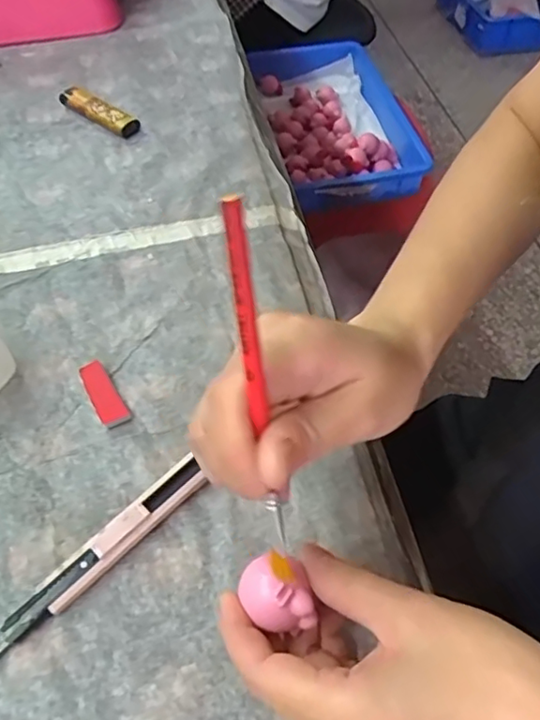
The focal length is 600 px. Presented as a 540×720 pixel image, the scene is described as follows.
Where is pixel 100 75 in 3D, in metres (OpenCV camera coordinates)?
(-0.149, -0.252, 0.535)

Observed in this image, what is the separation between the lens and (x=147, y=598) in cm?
27.3

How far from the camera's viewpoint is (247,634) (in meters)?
0.220

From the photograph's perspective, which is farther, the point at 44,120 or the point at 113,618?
the point at 44,120

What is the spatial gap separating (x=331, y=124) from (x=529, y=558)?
0.769 meters

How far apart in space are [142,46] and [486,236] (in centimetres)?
40.6

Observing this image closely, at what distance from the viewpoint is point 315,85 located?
3.324 feet

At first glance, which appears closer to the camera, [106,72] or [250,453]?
[250,453]

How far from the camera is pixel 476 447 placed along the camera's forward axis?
401mm

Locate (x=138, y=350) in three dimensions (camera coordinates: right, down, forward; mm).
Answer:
(-77, -6, 356)

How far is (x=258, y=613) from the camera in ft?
0.752

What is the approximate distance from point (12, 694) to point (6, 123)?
416mm

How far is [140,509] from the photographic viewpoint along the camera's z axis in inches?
11.25

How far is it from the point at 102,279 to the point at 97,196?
85 mm

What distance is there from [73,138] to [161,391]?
262 millimetres

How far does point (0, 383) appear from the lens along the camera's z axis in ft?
1.114

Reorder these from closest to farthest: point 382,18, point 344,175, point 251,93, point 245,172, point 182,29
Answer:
1. point 245,172
2. point 251,93
3. point 182,29
4. point 344,175
5. point 382,18

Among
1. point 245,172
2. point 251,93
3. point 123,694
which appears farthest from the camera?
point 251,93

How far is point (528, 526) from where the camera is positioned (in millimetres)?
375

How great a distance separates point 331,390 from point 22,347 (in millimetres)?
227

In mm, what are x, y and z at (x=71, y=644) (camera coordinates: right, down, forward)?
(-86, 123, 263)

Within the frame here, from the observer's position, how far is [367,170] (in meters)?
0.862

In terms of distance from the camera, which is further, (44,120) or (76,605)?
(44,120)
